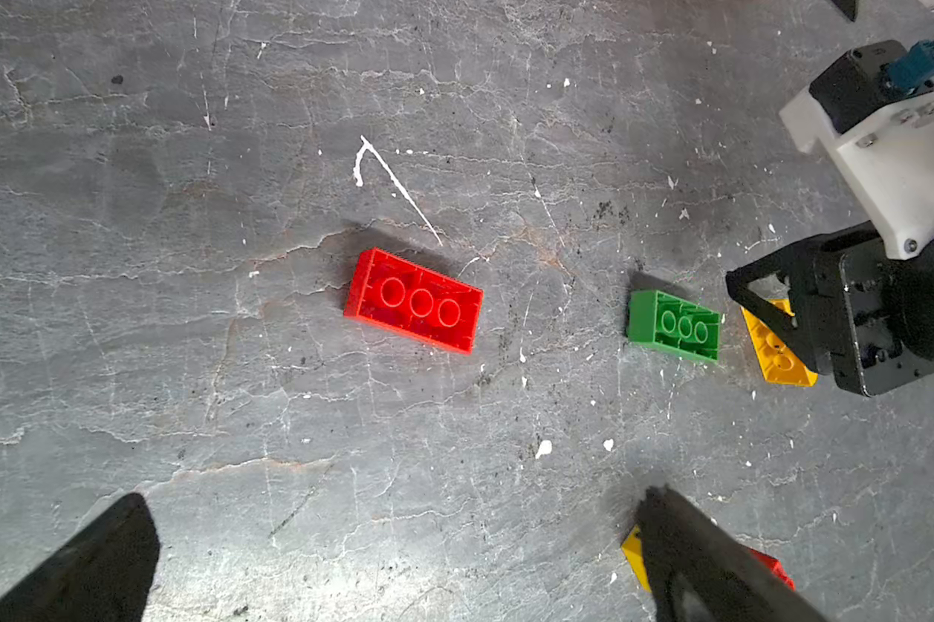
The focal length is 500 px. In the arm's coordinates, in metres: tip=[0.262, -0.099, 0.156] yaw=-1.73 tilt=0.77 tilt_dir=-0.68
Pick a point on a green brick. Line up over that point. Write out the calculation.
Green brick: at (672, 325)
Going straight down, the gripper lands at: (258, 421)
Offset right in the picture ≈ 0.247 m
Offset up in the picture ≈ 0.042 m
Picture right, in the arm's axes = (cos(yaw), sin(yaw)) = (cos(-1.73), sin(-1.73)) = (-0.159, -0.987)
Picture up, in the arm's axes = (-sin(yaw), cos(yaw)) = (0.987, -0.159)
Move = offset right · picture right + offset up · picture up = 0.247 · (-0.159, -0.987) + 0.042 · (0.987, -0.159) = (0.002, -0.250) m
Target = tip + move = (0.262, -0.099) + (0.002, -0.250) = (0.264, -0.349) m
Distance to move = √(0.002² + (-0.250)²) = 0.250 m
Lined up before moving (within 0.02 m)? 0.250 ≥ 0.02, so no
